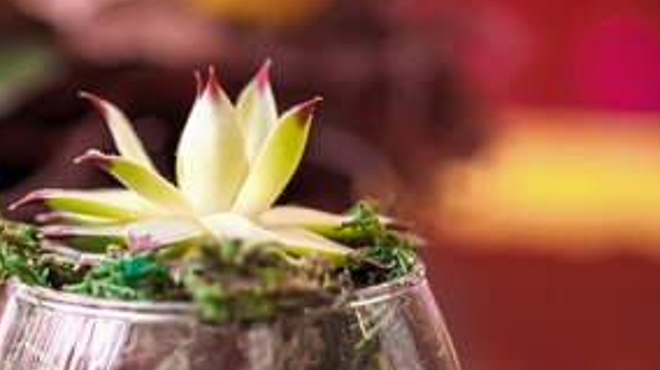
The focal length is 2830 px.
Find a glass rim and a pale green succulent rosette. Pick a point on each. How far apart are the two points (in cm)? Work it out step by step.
Glass rim: pixel (191, 306), depth ≈ 41.5 cm
Pale green succulent rosette: pixel (203, 182), depth ≈ 42.7 cm
Gap across the image ≈ 1.9 cm
Depth gap = 42.7 − 41.5 = 1.2 cm
Straight-line distance = √(gap across the image² + depth gap²) = √(1.9² + 1.2²) = 2.2 cm
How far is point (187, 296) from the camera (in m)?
0.419
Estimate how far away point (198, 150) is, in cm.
42.5
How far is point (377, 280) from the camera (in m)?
0.437
